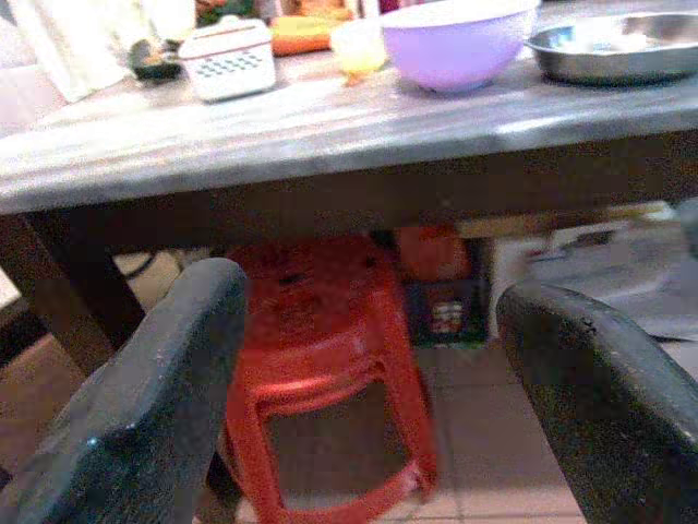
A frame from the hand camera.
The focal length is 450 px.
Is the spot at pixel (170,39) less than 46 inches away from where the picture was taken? Yes
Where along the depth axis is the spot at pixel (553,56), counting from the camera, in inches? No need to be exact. 14 inches or so.
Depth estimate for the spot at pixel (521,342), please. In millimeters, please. Estimated at 95 millimeters.
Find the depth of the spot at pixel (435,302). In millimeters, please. 1032 millimeters from the camera.
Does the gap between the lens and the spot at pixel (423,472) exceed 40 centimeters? Yes
